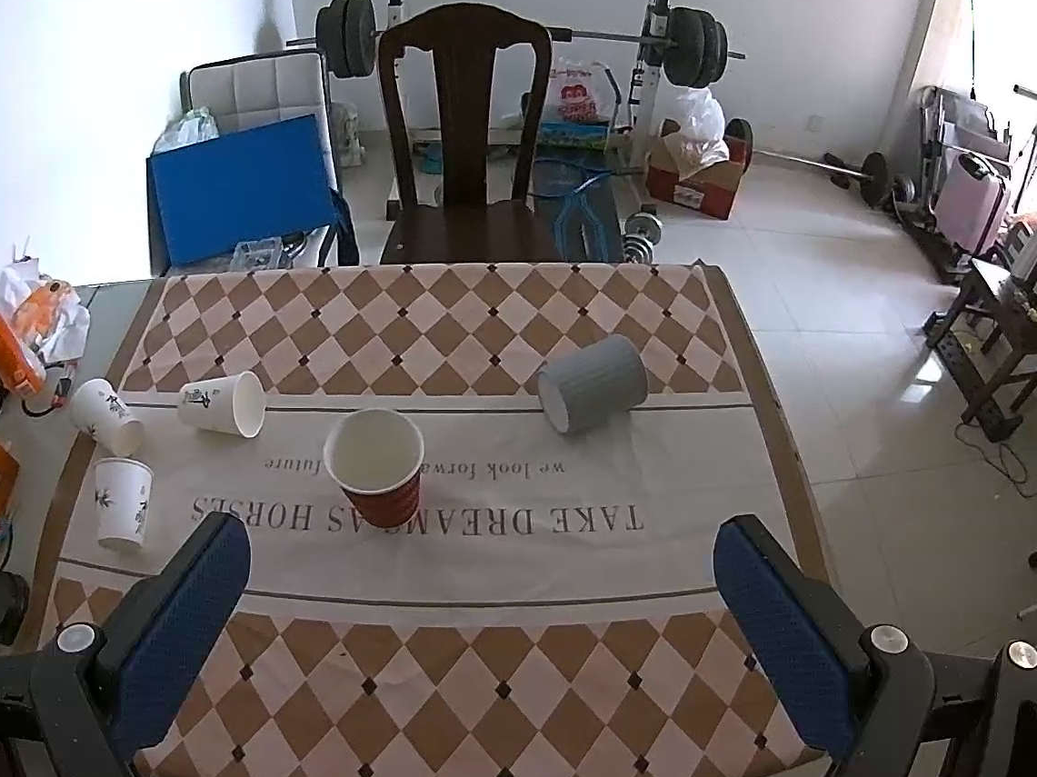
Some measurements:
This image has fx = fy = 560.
The grey ribbed cup located at (592,384) lies at roughly 58.2cm from the camera.
In reality, the grey ribbed cup located at (592,384) is 12.3cm wide.
The distance separating the grey ribbed cup located at (592,384) and the red paper cup located at (381,468) is roughly 23.4cm.
